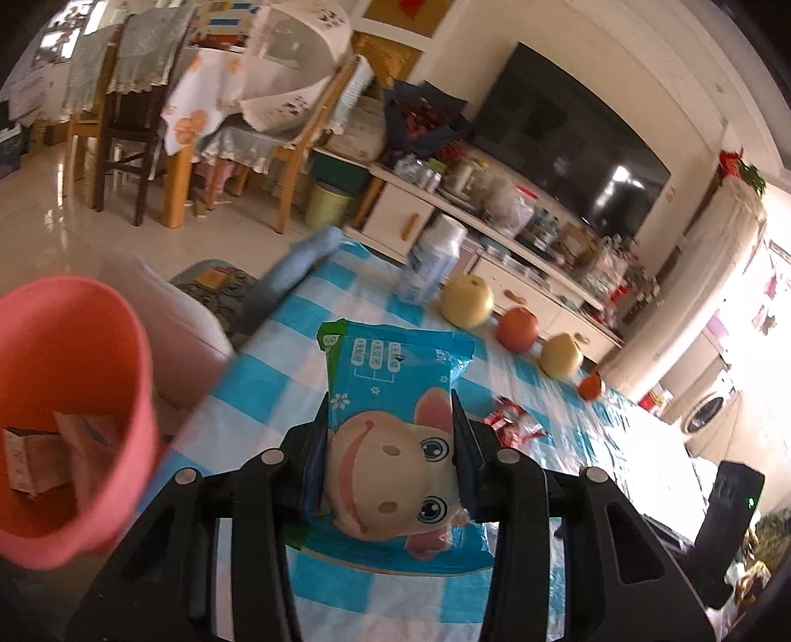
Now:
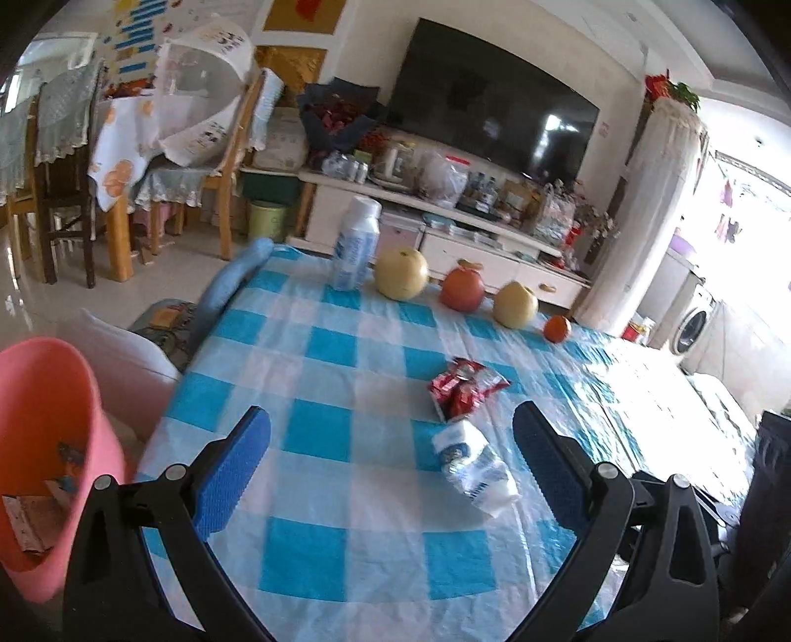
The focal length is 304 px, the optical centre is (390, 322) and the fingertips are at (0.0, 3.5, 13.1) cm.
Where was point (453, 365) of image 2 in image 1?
[498, 404]
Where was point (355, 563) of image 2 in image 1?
[379, 578]
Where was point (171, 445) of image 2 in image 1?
[217, 428]
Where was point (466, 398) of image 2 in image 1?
[507, 441]
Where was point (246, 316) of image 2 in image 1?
[311, 307]
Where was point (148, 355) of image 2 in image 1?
[200, 322]
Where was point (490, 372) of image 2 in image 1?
[531, 419]
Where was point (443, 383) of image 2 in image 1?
[492, 423]
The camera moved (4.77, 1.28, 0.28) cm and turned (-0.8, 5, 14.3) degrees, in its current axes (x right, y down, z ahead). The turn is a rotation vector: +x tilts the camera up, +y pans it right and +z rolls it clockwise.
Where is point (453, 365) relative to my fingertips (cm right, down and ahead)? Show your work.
Same point in image 1: (498, 404)
Lens distortion: too large to triangulate
Depth by eye ≈ 35.1 cm
Right of the camera ≈ 7.4 cm
Down from the camera ≈ 5.1 cm
From the fingertips = (right, down, depth) - fingertips = (7.4, 5.1, 35.1) - (0.0, 3.5, 13.1) = (7.4, 1.6, 22.0) cm
Would the fingertips close on that exact spot? no
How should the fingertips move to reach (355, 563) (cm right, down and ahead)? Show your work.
Same point in image 1: (379, 578)
Lens distortion: too large to triangulate
Depth by eye ≈ 15.5 cm
Right of the camera ≈ -2.3 cm
Down from the camera ≈ 16.1 cm
From the fingertips = (right, down, depth) - fingertips = (-2.3, 16.1, 15.5) - (0.0, 3.5, 13.1) = (-2.3, 12.6, 2.4) cm
Would the fingertips close on that exact spot? no
